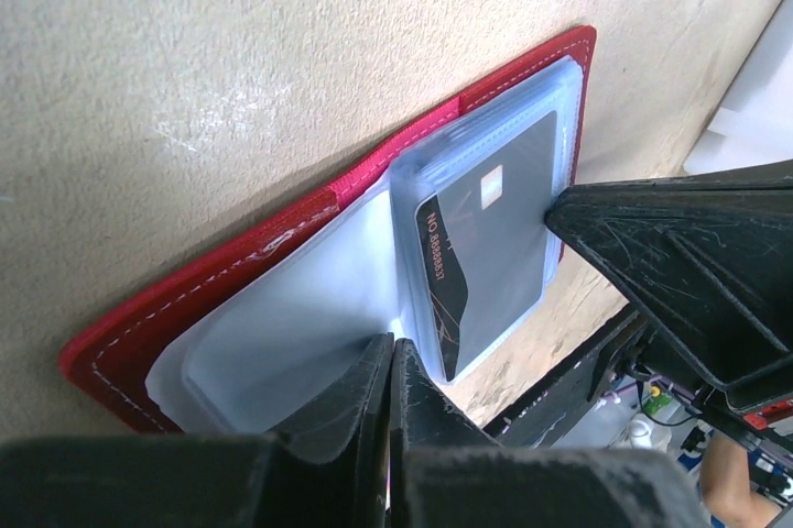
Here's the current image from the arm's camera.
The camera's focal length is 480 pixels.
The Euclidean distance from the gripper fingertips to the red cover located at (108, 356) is 3.2 inches.
